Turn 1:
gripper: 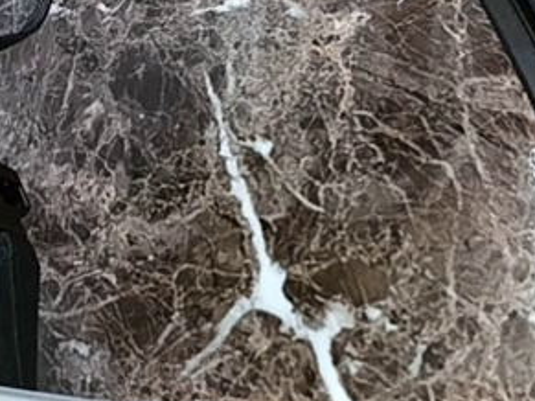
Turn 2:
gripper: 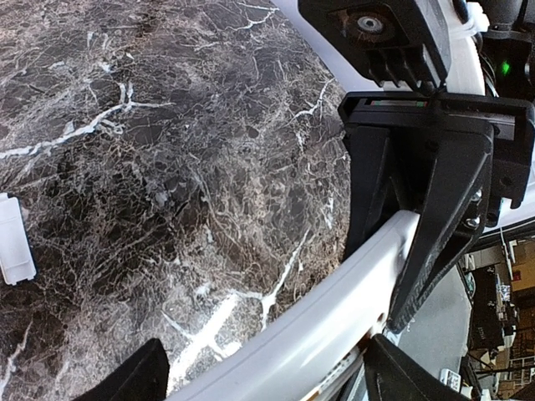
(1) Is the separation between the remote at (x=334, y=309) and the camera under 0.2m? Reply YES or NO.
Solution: YES
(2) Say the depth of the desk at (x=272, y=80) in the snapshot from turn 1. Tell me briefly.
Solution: It's about 0.255m away.
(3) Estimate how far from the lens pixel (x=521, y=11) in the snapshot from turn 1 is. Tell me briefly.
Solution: Maybe 0.232m.
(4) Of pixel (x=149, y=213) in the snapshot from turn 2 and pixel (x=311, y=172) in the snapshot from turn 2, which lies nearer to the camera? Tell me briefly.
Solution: Closer: pixel (x=149, y=213) in the snapshot from turn 2
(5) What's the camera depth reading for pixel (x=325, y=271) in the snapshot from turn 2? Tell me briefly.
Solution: I'd estimate 0.315m.
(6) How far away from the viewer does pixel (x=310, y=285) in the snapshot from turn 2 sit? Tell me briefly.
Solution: Its depth is about 0.293m.
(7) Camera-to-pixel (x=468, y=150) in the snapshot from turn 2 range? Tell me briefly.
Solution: Estimated at 0.086m.
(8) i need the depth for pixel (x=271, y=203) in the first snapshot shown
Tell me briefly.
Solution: Estimated at 0.235m.
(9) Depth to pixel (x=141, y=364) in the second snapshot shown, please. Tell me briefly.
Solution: Close to 0.071m.
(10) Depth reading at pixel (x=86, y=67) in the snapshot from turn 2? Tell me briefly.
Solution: Around 0.206m.
